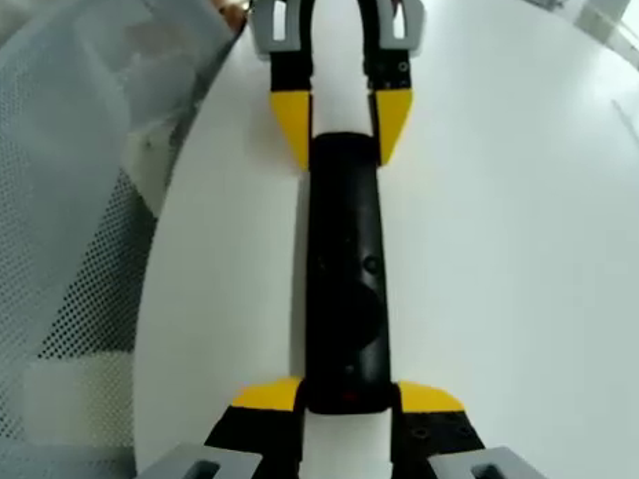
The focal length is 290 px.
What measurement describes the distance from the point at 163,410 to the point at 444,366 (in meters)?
0.152

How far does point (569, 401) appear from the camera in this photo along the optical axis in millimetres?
115

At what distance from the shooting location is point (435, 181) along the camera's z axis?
172mm

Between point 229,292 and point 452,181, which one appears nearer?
point 229,292

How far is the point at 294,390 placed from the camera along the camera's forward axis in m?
0.095

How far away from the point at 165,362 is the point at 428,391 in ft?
0.420

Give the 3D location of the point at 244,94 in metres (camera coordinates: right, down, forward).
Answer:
(-0.061, -0.113, 0.203)

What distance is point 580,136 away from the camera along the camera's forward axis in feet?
0.658

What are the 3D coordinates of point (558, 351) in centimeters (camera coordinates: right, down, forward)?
(14.9, 7.3, 12.8)

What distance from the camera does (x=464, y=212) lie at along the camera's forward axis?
0.164 meters

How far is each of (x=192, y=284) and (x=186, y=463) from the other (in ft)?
0.352

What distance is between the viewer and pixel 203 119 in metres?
0.193

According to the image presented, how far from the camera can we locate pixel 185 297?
0.471 feet

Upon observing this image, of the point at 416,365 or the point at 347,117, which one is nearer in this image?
the point at 416,365

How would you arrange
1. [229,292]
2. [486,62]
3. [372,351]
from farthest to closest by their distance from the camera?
[486,62], [229,292], [372,351]

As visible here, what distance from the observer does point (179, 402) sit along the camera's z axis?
123 millimetres

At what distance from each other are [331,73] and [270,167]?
0.107 metres

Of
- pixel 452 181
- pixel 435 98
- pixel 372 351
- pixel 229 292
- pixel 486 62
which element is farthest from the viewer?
pixel 486 62

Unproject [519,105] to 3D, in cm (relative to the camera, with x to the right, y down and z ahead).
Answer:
(18.9, -13.0, 20.9)

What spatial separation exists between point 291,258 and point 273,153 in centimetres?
7.1

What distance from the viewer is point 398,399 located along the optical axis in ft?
0.296

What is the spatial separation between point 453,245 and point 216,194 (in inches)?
5.63

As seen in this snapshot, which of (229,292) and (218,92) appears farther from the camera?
(218,92)
